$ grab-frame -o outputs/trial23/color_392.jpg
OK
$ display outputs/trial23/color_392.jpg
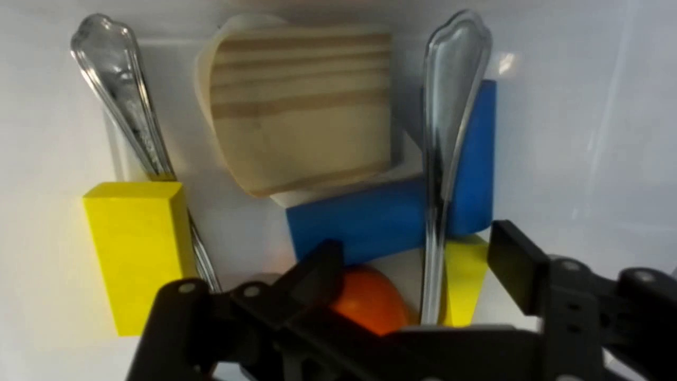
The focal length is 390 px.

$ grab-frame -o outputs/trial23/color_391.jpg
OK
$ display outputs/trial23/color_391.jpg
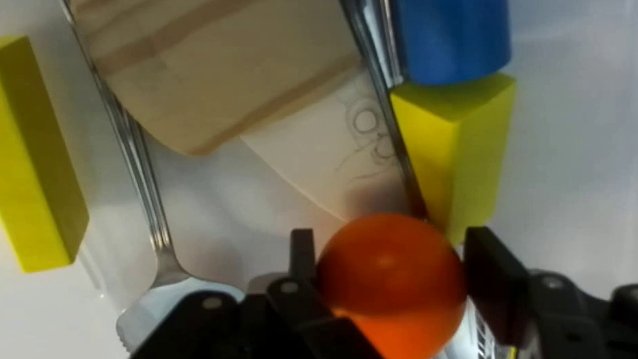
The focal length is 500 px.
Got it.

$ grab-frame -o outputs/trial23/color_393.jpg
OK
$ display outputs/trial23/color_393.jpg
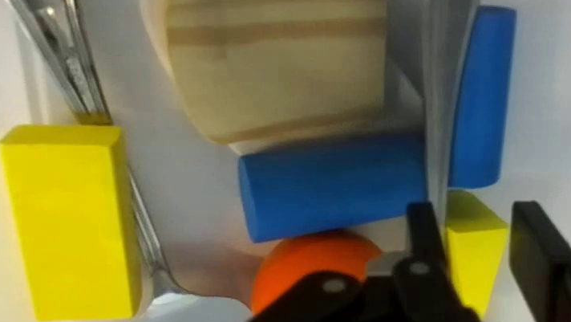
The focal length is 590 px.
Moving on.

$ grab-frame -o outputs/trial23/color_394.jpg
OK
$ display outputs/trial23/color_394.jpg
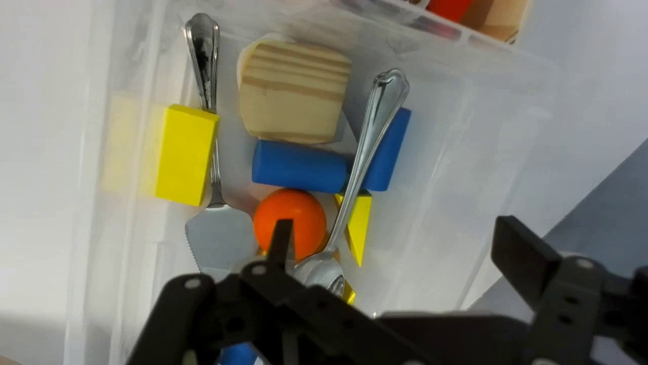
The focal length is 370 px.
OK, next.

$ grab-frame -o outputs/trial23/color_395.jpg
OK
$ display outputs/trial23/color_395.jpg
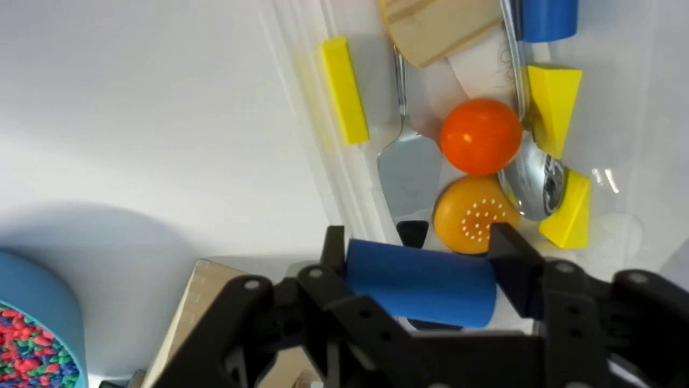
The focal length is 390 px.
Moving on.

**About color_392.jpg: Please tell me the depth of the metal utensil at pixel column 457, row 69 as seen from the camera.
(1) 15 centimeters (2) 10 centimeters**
(1) 15 centimeters

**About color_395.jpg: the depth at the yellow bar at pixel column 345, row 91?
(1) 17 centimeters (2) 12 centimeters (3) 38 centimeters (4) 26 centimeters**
(4) 26 centimeters

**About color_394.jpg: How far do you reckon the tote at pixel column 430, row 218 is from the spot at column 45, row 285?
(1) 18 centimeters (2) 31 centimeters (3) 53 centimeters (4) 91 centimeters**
(2) 31 centimeters

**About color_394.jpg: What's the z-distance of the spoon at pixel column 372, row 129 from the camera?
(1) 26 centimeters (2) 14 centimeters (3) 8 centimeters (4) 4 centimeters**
(1) 26 centimeters

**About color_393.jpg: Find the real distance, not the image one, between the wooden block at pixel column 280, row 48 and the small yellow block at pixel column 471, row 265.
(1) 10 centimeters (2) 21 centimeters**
(1) 10 centimeters

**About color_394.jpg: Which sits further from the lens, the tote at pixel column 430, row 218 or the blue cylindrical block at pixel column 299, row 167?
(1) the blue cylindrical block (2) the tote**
(2) the tote

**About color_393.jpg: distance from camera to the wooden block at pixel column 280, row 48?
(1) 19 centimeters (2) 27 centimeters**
(1) 19 centimeters

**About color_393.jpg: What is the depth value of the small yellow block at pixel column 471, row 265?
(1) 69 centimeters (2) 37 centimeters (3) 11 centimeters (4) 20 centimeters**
(4) 20 centimeters

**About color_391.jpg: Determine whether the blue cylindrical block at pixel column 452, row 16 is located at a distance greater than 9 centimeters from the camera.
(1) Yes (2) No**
(1) Yes

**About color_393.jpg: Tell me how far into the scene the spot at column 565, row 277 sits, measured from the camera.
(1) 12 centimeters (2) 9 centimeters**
(1) 12 centimeters

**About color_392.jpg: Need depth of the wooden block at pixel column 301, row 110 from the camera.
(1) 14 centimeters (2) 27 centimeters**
(1) 14 centimeters

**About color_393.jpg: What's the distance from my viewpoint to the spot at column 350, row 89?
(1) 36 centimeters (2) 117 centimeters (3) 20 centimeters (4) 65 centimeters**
(3) 20 centimeters

